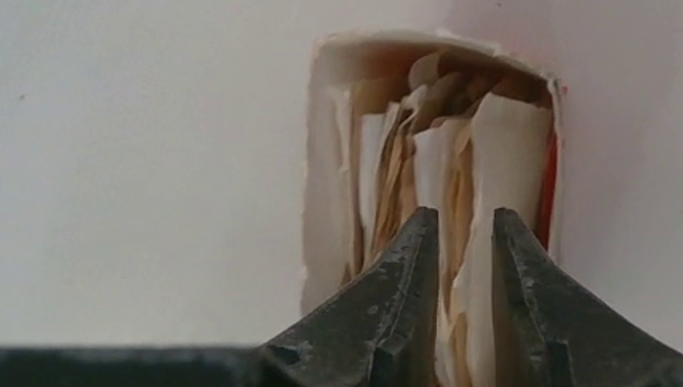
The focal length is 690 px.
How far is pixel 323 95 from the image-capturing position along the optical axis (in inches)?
6.31

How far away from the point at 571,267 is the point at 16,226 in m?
0.231

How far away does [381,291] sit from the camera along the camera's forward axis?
97 millimetres

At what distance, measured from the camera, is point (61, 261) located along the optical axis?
316 millimetres

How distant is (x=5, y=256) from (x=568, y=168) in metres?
0.237

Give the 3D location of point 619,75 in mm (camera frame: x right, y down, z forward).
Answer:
(111, -47, 258)

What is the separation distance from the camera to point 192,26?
0.292 meters

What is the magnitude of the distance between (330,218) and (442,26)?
13.7 cm

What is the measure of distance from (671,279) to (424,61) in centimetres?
15.9

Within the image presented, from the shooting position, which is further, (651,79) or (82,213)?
(82,213)

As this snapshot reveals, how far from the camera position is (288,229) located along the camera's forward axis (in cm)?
29.4

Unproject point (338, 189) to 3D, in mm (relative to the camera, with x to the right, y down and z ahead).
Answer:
(0, -1, 162)

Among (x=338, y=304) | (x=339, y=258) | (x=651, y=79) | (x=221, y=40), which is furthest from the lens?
(x=221, y=40)

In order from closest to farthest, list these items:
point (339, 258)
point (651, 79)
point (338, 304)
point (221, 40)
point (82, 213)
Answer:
1. point (338, 304)
2. point (339, 258)
3. point (651, 79)
4. point (221, 40)
5. point (82, 213)

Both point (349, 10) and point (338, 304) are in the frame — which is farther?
point (349, 10)

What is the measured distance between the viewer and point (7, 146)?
1.032ft

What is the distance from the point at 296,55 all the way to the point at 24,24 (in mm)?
113

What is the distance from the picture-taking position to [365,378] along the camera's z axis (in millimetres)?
67

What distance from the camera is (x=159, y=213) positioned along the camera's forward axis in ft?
1.000

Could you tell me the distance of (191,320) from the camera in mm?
308

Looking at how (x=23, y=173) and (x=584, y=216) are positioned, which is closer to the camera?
(x=584, y=216)

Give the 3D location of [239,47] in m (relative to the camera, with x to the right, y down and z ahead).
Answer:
(-0.040, -0.060, 0.289)

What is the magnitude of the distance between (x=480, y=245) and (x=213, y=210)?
0.522 feet
